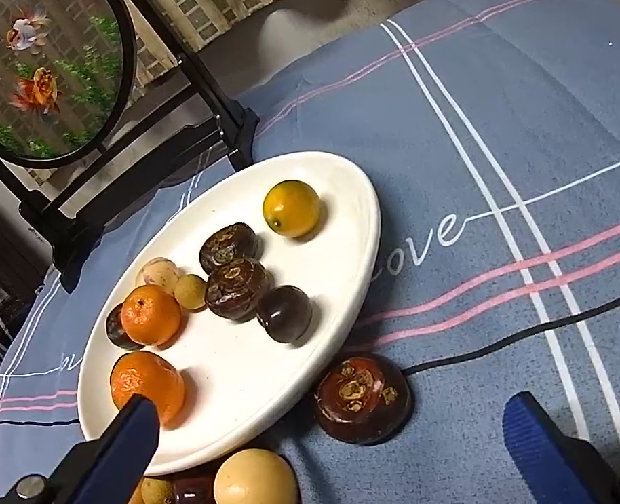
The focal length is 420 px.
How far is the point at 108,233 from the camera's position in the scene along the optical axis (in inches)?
22.95

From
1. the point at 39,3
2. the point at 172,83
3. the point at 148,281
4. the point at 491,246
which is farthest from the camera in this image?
the point at 172,83

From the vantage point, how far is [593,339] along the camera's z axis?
0.421ft

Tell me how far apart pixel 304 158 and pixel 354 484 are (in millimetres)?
227

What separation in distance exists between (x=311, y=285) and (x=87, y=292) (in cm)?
37.2

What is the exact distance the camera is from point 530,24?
12.22 inches

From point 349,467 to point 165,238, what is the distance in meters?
0.276

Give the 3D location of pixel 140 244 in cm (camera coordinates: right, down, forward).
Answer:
(-19.8, -1.1, 45.8)

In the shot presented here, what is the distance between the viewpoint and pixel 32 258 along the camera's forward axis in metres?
1.471

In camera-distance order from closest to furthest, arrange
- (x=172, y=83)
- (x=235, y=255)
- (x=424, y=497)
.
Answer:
1. (x=424, y=497)
2. (x=235, y=255)
3. (x=172, y=83)

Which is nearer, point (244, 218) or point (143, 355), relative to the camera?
point (143, 355)

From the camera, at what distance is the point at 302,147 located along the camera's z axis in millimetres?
385

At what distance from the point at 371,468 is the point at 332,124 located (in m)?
0.308

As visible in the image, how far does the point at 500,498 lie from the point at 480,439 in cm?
2.5

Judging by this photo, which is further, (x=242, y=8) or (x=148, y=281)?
(x=242, y=8)

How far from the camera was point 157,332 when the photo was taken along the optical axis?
27.6 cm

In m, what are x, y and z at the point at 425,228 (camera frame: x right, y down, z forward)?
(0.063, -0.013, 0.222)

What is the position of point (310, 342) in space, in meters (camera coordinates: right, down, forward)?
(0.000, 0.048, 0.215)

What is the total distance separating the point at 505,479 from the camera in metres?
0.119

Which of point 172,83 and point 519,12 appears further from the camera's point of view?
point 172,83

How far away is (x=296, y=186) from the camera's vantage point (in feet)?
0.887

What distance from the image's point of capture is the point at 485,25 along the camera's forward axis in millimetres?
351

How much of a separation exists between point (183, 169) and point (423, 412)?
1.691 feet
